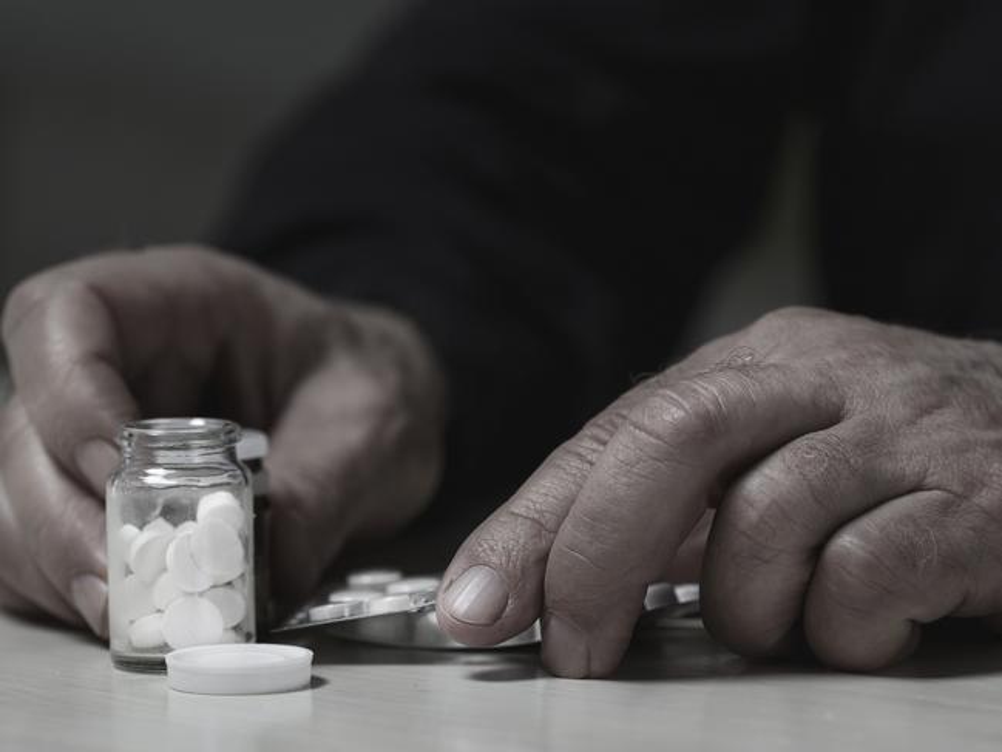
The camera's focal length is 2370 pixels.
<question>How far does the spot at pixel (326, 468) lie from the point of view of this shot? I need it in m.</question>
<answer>0.607 metres</answer>
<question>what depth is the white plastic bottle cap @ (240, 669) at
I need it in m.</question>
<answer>0.446 metres</answer>
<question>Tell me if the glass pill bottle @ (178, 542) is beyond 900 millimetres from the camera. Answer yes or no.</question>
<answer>no</answer>
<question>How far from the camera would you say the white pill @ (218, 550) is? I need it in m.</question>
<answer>0.466 metres</answer>
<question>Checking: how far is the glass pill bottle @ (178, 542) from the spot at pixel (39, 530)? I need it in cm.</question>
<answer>6.6 centimetres</answer>
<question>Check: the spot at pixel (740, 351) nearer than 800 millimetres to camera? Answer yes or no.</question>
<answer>yes</answer>
